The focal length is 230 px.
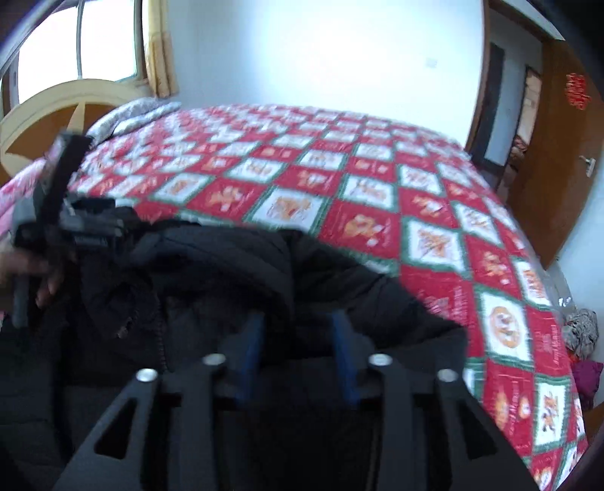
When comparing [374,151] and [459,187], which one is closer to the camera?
[459,187]

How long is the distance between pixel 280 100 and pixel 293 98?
111 millimetres

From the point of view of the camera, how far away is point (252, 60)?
4.406 feet

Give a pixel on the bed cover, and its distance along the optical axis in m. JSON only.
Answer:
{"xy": [359, 227], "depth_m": 0.276}

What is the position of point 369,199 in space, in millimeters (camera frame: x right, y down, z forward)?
(107, -85, 324)

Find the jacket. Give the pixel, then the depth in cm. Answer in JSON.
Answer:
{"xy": [211, 264], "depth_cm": 13.1}

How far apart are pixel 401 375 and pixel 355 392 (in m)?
0.016

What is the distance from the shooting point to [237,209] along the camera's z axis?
300 mm

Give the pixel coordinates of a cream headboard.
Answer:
(57,102)

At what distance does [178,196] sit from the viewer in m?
0.326

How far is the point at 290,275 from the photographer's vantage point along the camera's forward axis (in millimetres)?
149

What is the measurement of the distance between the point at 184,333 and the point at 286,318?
68 mm

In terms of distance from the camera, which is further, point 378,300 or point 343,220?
point 343,220

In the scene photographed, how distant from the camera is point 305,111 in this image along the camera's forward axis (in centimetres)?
81.9

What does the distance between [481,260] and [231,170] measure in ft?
1.382

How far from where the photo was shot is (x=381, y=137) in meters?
0.571

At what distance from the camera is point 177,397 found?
5.7 centimetres

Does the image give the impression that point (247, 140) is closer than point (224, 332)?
No

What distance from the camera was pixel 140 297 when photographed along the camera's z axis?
16.6cm

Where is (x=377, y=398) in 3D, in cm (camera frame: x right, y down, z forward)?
(2.5, 4.5, 6.0)
